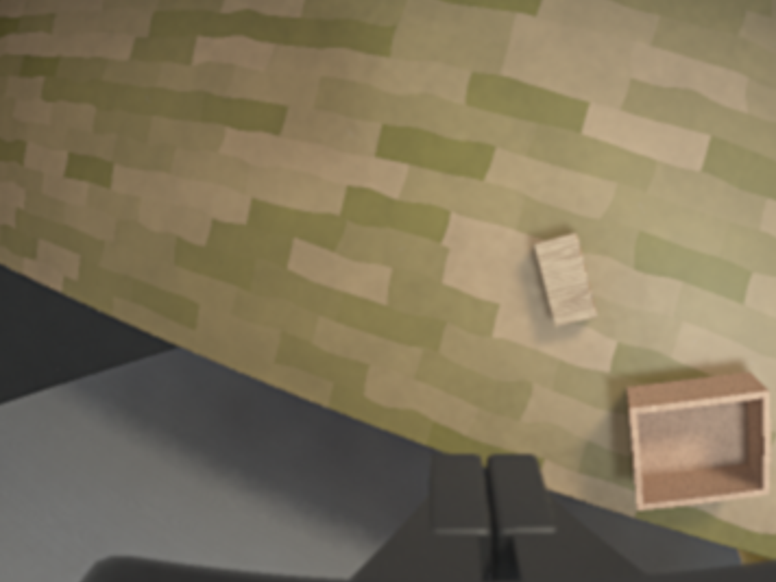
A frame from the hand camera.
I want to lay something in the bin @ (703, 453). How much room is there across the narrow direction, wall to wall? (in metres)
0.069

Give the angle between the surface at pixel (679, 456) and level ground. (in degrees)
0

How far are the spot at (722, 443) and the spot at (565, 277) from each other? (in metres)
0.180

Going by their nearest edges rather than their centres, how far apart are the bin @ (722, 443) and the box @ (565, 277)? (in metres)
0.062

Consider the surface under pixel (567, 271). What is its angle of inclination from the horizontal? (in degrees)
0

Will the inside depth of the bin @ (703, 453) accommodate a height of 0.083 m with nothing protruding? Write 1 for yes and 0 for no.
0

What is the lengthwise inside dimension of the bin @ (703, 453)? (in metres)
0.090

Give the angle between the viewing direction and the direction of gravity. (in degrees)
22

